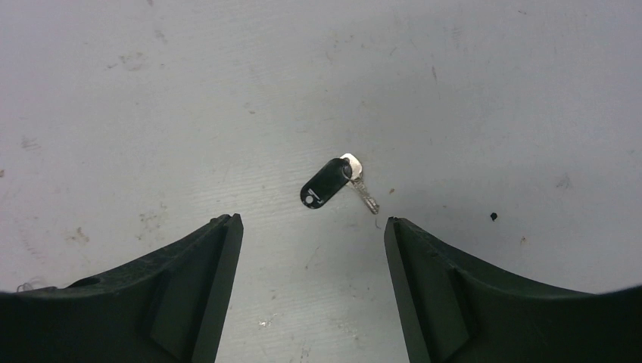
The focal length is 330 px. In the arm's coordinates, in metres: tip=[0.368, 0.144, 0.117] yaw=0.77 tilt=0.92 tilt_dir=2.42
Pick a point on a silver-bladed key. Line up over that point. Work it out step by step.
Silver-bladed key: at (357, 184)
Where the gripper would land: (328, 210)
Gap right in the image ≈ 0.022 m
Gap up in the image ≈ 0.020 m
Image right, in the arm's axes = (cos(yaw), sin(yaw)) = (cos(0.77), sin(0.77)) = (0.718, 0.696)
Image up, in the arm's axes = (-sin(yaw), cos(yaw)) = (-0.696, 0.718)
Move = gap right * image right + gap up * image up = 0.022 * (0.718, 0.696) + 0.020 * (-0.696, 0.718) = (0.002, 0.030) m
New position = tip + move = (0.368, 0.144) + (0.002, 0.030) = (0.370, 0.174) m
Length of the move = sqrt(0.002^2 + 0.030^2) = 0.030 m
Lined up already (within 0.02 m)? 0.030 >= 0.02, so no
